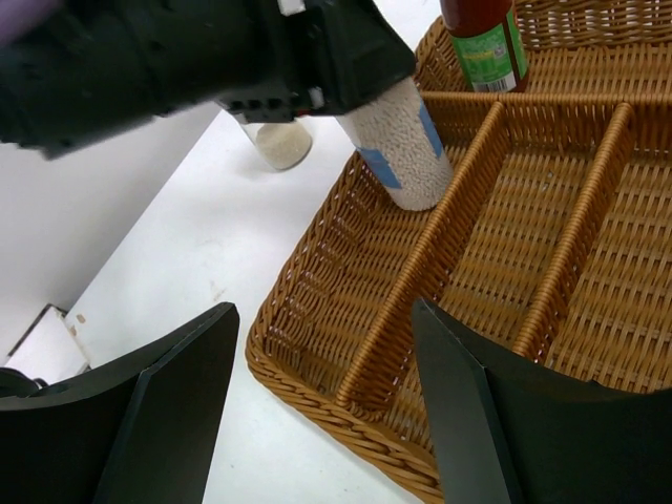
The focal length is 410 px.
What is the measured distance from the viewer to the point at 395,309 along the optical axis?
0.897 ft

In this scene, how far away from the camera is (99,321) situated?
1.856ft

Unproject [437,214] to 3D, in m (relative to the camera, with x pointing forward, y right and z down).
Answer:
(0.287, 0.069, -0.028)

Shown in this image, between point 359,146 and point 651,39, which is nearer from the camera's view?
point 359,146

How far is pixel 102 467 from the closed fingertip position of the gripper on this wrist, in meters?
0.092

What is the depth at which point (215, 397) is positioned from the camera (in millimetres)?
122

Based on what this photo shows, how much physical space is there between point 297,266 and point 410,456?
16.6 centimetres

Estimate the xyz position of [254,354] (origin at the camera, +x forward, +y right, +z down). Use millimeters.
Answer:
(310, -62, 74)

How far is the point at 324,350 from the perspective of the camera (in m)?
0.346

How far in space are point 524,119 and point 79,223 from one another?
65.3 cm

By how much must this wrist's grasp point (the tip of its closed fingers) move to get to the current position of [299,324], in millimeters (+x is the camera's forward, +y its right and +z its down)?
(196, -27, 39)

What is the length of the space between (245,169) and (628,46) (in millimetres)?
433

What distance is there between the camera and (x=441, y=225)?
0.954 ft

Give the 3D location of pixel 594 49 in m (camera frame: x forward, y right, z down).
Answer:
(0.352, 0.222, -0.178)

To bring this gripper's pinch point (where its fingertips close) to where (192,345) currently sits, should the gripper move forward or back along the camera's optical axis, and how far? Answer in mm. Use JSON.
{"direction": "back", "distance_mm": 46}

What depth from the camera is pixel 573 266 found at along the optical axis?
25.3 centimetres

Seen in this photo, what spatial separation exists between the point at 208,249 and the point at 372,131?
310 millimetres

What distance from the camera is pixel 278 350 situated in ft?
1.083

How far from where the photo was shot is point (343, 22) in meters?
0.207

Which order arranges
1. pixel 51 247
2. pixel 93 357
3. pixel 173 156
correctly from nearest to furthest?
pixel 93 357
pixel 51 247
pixel 173 156

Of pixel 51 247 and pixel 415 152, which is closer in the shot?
pixel 415 152

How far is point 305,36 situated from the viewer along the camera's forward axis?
19.5 centimetres

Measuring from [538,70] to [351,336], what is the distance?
11.58 inches

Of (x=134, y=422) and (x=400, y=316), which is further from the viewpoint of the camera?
(x=400, y=316)

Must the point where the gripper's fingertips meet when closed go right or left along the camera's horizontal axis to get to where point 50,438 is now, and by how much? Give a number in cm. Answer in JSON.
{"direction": "left", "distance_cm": 3.2}

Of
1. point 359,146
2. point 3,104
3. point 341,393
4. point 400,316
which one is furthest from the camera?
point 359,146

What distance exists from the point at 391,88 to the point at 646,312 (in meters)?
0.204
